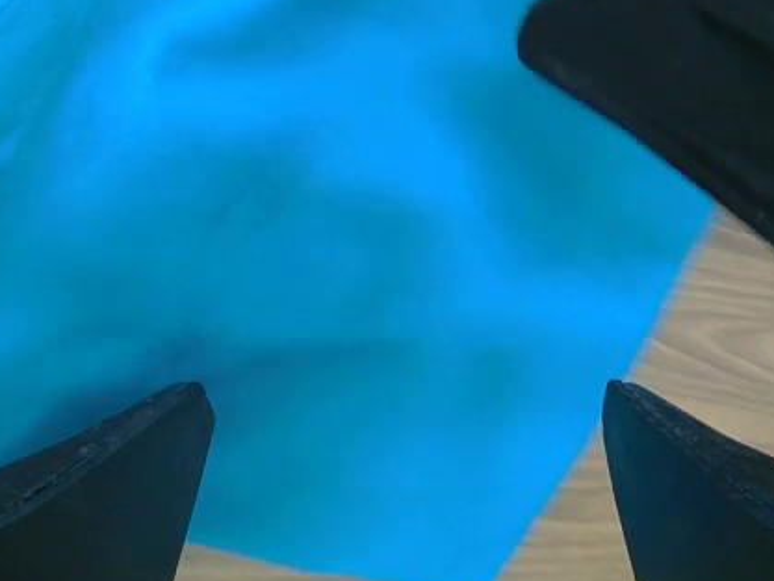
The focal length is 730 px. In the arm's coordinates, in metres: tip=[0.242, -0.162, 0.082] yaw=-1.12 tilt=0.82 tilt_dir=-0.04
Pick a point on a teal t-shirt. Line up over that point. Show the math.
Teal t-shirt: pixel (299, 197)
Where the gripper would land: (323, 346)
Gap right in the image ≈ -0.006 m
Gap up in the image ≈ 0.041 m
Image right, in the arm's axes = (cos(yaw), sin(yaw)) = (cos(-1.12), sin(-1.12)) = (0.436, -0.900)
Image up, in the arm's axes = (-sin(yaw), cos(yaw)) = (0.900, 0.436)
Move = gap right · image right + gap up · image up = -0.006 · (0.436, -0.900) + 0.041 · (0.900, 0.436) = (0.034, 0.023) m
Goal = tip + move = (0.242, -0.162) + (0.034, 0.023) = (0.276, -0.139) m
Length of the move = √(0.034² + 0.023²) = 0.041 m
Lined up to begin with (within 0.02 m)? 0.041 ≥ 0.02, so no
